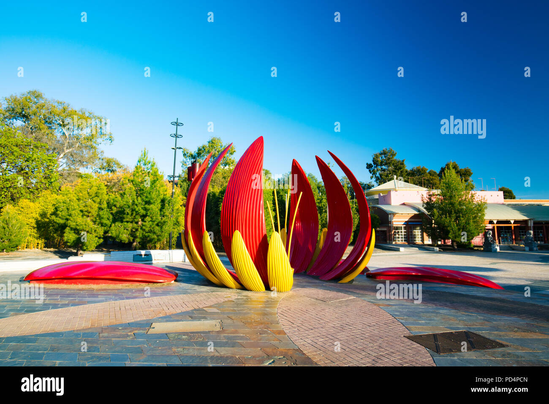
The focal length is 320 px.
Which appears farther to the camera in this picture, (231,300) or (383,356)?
(231,300)

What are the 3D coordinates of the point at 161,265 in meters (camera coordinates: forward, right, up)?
(16.19, -5.82, -3.24)

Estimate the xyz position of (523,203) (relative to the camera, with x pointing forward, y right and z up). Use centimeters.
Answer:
(3984, 3143, -13)

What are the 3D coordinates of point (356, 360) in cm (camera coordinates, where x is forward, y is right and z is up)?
(418, 109, -209)

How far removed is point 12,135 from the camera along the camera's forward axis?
22844 mm

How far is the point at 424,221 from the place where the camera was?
30062 millimetres

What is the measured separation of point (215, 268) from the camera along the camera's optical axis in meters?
9.20

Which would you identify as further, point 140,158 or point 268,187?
point 268,187

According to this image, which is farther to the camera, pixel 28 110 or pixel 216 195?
pixel 28 110

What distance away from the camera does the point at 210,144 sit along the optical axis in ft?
145

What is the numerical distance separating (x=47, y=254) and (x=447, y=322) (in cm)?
2256

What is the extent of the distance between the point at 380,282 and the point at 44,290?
418 inches

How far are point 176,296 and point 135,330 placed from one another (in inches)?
126

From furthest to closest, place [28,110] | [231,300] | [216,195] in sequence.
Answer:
[28,110]
[216,195]
[231,300]

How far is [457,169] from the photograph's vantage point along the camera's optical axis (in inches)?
2298

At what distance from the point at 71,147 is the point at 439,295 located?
3698cm

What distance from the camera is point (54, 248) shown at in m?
23.6

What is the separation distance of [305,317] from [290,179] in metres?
6.32

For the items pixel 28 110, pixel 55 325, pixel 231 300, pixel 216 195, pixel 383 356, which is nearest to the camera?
pixel 383 356

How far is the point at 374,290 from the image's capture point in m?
9.48

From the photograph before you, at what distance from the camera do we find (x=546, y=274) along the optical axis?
1369 centimetres

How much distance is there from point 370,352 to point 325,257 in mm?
7302

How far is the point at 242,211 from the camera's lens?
328 inches
